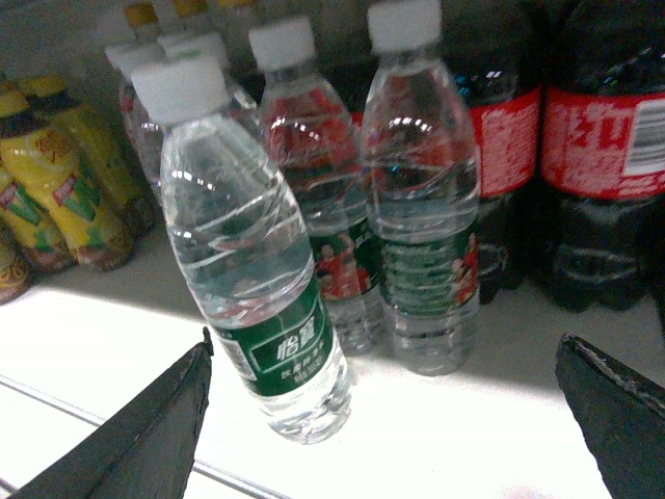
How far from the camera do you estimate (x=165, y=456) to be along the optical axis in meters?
0.08

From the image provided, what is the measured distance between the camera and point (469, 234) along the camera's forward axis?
9.40 inches

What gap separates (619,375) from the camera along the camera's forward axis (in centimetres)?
8.0

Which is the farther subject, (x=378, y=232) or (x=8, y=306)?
(x=8, y=306)

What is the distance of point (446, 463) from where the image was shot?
24.5 centimetres

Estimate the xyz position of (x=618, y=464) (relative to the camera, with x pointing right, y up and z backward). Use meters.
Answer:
(0.055, -0.040, -0.081)

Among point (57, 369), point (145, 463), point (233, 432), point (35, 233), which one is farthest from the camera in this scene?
point (35, 233)

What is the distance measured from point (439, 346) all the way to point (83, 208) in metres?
0.41

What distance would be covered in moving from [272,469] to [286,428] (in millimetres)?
28

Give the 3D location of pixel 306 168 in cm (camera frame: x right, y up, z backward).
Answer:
(-1.9, 5.2, -23.6)

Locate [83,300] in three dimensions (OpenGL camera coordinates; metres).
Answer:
(-0.285, -0.045, -0.461)

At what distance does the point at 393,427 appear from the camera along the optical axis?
0.886ft

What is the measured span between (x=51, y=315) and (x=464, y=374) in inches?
17.06

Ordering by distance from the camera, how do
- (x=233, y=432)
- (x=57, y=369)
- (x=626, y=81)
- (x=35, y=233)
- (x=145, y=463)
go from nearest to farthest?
(x=145, y=463), (x=626, y=81), (x=233, y=432), (x=57, y=369), (x=35, y=233)

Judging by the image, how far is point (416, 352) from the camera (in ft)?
0.93

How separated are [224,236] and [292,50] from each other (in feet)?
0.35

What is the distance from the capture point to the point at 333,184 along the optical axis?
24.1 centimetres

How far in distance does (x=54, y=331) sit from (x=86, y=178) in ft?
0.56

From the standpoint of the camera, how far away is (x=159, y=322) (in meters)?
0.40

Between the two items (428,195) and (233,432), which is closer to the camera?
(428,195)

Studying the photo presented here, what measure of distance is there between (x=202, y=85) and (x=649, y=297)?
34.1 centimetres

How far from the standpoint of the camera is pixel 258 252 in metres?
0.18

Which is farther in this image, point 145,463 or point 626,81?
point 626,81
